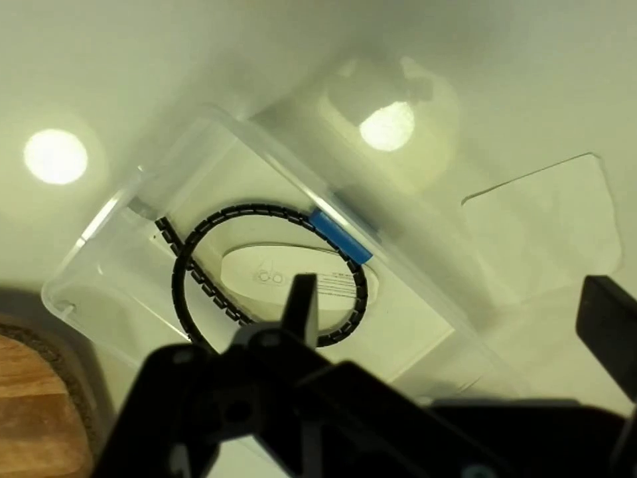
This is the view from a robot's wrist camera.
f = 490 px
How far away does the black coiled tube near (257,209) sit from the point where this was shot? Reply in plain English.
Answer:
The distance from the camera to the black coiled tube near (257,209) is 43.5 centimetres.
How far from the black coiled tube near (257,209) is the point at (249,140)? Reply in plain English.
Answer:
Taking depth into account, the point at (249,140) and the black coiled tube near (257,209) are 6.0 centimetres apart.
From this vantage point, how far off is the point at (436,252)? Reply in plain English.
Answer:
From the viewpoint of this photo, the point at (436,252) is 44.5 centimetres away.
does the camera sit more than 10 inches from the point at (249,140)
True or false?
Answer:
true
